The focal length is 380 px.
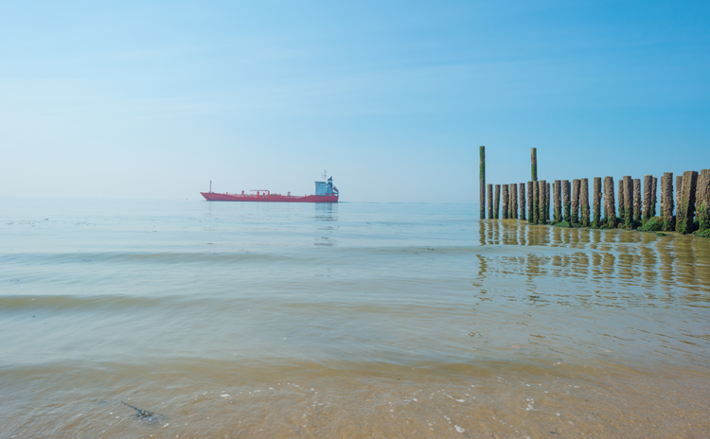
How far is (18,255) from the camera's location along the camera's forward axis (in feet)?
32.3

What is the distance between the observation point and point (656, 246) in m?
11.0

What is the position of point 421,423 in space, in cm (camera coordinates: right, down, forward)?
(39, 118, 223)

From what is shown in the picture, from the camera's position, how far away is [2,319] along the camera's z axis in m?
4.64

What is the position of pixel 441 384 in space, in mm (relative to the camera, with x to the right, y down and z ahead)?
(615, 1172, 2727)

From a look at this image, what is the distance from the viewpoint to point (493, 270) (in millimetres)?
7840

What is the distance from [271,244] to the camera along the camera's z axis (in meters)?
13.2

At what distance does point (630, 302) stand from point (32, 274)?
33.5 ft

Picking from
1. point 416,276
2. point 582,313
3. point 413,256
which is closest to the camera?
point 582,313

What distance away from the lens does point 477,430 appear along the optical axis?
2160 mm

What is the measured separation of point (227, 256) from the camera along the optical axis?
33.0 ft

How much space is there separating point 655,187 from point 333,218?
22044 millimetres

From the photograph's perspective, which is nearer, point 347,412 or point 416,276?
point 347,412

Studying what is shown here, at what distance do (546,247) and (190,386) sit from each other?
11.1 meters

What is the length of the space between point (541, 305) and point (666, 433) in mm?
3019

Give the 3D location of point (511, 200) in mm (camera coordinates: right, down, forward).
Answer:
(10087, -1249, 24734)

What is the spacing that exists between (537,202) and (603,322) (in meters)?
18.8

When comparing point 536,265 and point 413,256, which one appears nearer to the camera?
point 536,265

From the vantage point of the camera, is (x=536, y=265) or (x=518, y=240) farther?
(x=518, y=240)

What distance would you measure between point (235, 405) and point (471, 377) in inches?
66.0

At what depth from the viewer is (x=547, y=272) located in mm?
7379

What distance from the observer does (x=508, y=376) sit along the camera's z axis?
9.35ft

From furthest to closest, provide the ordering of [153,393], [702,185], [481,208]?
1. [481,208]
2. [702,185]
3. [153,393]
